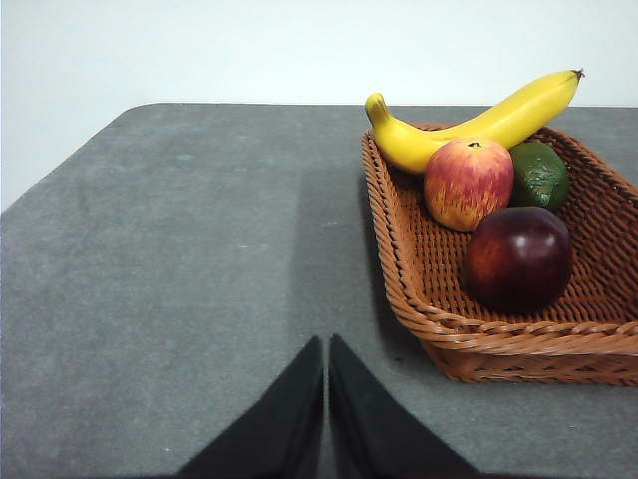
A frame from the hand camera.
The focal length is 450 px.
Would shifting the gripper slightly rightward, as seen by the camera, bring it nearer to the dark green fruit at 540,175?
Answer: yes
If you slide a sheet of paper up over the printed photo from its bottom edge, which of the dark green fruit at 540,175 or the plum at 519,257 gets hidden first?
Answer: the plum
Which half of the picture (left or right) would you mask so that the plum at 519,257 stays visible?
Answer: left
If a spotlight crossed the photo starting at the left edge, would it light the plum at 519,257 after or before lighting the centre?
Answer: after
